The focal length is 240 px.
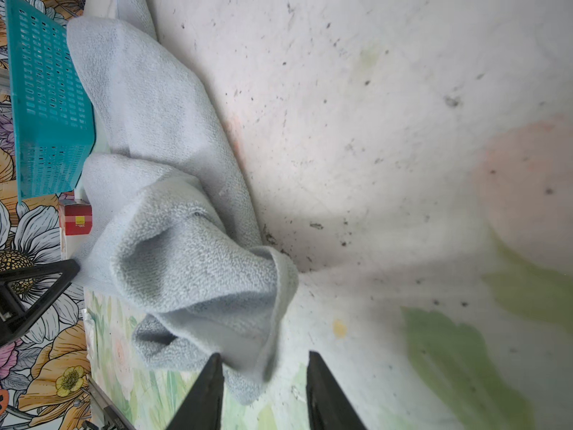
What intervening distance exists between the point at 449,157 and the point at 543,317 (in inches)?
2.09

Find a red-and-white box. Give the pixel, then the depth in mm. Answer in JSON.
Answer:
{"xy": [77, 221], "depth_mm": 444}

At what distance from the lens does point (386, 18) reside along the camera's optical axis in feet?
0.34

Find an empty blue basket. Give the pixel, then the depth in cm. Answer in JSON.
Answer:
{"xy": [46, 104], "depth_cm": 35.6}

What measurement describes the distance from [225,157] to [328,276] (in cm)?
9.5

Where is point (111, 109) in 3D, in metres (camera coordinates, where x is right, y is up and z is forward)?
(-0.174, 0.098, 0.229)

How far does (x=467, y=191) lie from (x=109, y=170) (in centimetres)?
26.3

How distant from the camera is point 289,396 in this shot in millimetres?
139

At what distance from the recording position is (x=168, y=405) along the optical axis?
0.25 metres

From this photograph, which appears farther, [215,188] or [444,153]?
[215,188]

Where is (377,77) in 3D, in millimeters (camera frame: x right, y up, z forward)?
(37, 53, 108)

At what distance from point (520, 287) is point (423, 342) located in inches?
1.41

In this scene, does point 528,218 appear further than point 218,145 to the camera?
No

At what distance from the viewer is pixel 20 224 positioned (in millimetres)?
537

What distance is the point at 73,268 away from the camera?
9.72 inches

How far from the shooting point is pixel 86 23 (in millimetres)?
200

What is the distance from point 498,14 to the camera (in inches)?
3.35

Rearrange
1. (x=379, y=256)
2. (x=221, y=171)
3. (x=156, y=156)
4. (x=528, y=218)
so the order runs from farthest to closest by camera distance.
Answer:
1. (x=156, y=156)
2. (x=221, y=171)
3. (x=379, y=256)
4. (x=528, y=218)

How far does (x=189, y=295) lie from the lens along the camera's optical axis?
111 mm
